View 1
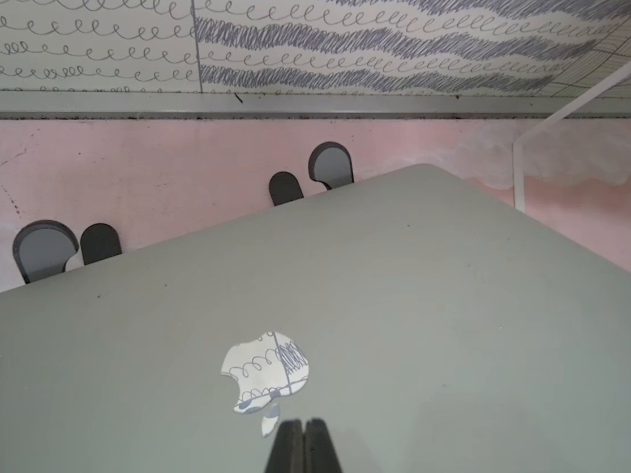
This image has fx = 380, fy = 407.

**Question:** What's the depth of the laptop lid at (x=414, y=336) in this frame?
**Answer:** About 156 mm.

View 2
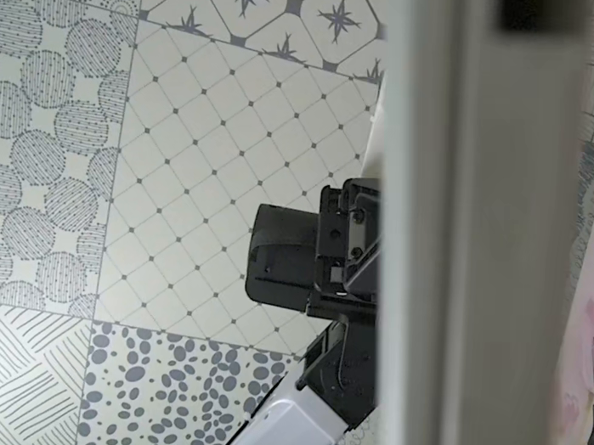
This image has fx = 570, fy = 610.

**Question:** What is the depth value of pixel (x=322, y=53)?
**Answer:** About 710 mm.

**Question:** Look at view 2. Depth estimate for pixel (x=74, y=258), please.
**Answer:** About 782 mm.

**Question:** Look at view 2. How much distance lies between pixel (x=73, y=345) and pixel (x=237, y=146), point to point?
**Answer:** About 318 mm.

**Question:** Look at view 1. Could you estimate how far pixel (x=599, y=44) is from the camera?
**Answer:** About 411 mm.

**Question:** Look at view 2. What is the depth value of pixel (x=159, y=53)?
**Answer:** About 725 mm.

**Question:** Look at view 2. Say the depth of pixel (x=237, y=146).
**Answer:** About 739 mm.

